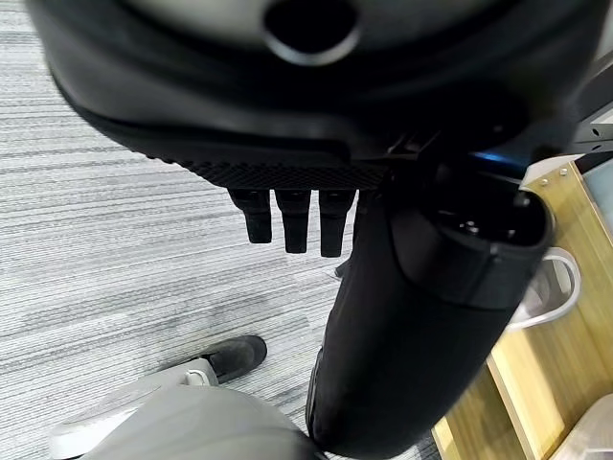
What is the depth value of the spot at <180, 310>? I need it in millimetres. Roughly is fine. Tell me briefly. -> It's 513 mm away.
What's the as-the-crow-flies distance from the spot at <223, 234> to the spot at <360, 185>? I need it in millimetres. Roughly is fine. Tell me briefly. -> Estimated: 527 mm.
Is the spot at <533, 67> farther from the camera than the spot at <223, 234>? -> no
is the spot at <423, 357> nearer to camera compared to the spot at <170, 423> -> yes
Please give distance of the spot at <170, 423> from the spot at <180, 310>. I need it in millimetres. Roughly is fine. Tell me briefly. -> The distance is about 470 mm.
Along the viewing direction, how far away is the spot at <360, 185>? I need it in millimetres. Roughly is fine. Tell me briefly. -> I'd say 77 mm.
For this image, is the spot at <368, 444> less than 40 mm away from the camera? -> no
